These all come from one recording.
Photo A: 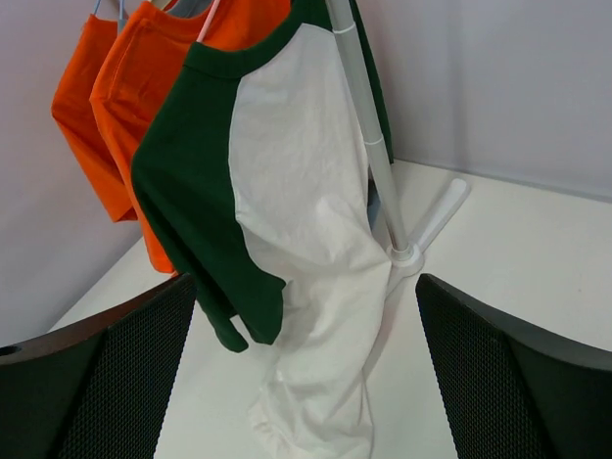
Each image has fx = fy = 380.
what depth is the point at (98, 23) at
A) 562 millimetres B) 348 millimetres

A)

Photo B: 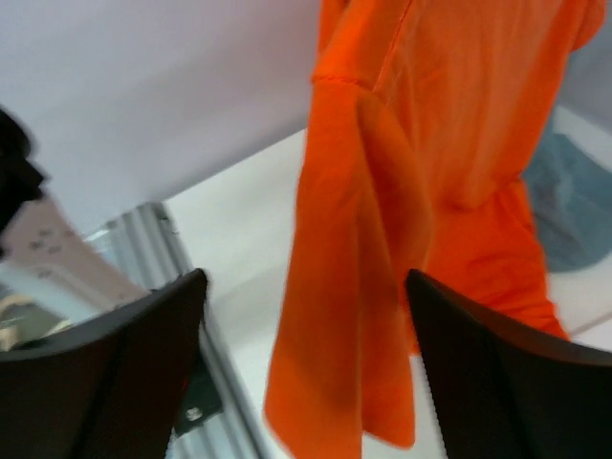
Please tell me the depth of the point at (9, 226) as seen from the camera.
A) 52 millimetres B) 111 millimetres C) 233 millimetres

C)

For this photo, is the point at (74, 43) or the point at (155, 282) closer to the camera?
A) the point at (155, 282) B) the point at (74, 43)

B)

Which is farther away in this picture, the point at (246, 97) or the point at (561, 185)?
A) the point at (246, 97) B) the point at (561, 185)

A)

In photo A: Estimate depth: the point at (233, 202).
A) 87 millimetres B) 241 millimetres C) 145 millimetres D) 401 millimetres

D)

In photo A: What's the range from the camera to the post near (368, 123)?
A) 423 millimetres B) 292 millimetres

A)

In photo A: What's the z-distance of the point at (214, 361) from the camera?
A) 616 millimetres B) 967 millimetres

A)

